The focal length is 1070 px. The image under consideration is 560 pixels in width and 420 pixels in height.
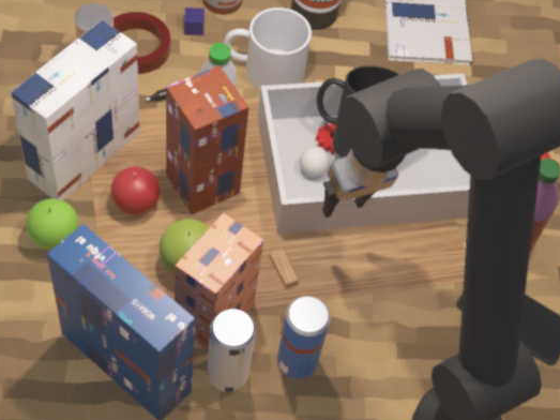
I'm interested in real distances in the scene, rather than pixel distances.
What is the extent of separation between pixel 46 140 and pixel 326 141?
0.41m

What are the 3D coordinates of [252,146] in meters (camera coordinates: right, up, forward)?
(-0.040, 0.093, 1.554)

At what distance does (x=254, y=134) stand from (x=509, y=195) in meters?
0.64

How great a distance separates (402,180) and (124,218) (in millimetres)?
400

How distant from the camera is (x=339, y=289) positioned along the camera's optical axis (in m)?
1.44

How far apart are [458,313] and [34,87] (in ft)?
2.06

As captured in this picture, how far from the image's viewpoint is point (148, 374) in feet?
4.01

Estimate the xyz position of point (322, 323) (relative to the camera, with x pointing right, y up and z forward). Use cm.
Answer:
(5.1, -13.3, 126.2)

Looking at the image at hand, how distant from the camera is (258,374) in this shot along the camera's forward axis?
4.476 feet

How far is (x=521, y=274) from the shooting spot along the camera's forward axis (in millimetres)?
1062

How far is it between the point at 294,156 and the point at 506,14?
0.47 meters

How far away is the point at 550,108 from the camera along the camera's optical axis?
0.93 m

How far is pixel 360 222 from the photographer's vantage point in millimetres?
1486

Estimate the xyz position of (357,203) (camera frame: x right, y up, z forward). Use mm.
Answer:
(100, 9, 1384)

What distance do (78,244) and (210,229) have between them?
0.537 feet

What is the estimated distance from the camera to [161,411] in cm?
129.1

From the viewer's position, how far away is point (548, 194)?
135.8 centimetres

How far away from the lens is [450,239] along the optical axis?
149.8 cm
